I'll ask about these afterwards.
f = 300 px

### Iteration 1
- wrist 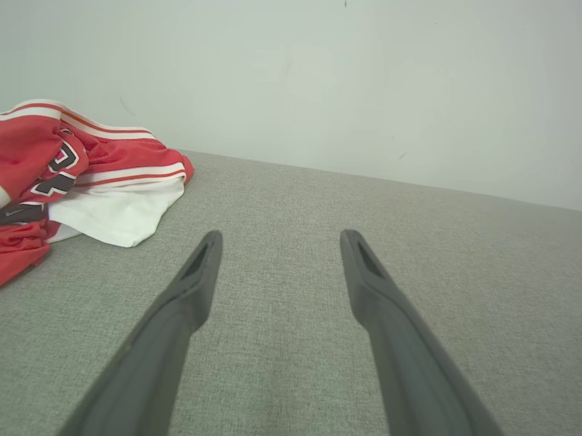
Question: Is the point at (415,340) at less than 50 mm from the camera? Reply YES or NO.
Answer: NO.


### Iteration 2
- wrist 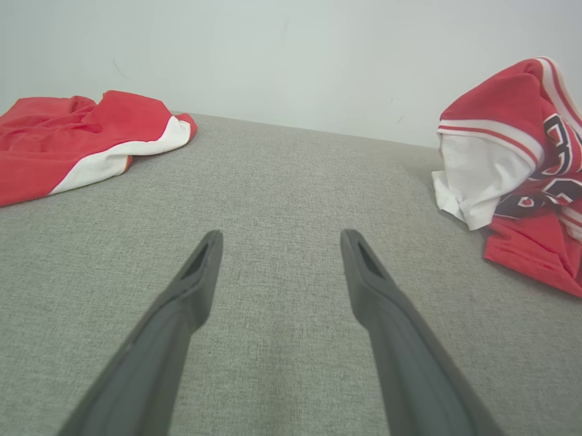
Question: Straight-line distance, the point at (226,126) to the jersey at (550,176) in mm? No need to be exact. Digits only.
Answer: 370

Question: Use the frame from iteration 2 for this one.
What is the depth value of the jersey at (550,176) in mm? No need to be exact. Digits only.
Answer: 254

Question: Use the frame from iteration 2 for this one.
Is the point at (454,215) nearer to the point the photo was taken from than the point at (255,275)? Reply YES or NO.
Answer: NO.

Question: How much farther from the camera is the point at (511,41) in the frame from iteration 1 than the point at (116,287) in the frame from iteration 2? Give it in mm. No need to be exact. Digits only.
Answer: 353

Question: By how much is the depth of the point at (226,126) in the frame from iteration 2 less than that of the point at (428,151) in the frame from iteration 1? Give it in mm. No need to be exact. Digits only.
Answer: 222

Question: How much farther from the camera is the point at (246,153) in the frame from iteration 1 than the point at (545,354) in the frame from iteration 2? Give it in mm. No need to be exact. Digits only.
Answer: 442

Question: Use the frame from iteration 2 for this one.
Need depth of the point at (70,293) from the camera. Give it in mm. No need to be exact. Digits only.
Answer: 180

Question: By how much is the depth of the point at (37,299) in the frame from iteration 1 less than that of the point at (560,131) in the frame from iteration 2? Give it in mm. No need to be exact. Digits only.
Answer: 43

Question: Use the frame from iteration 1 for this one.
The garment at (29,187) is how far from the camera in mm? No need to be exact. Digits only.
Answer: 230

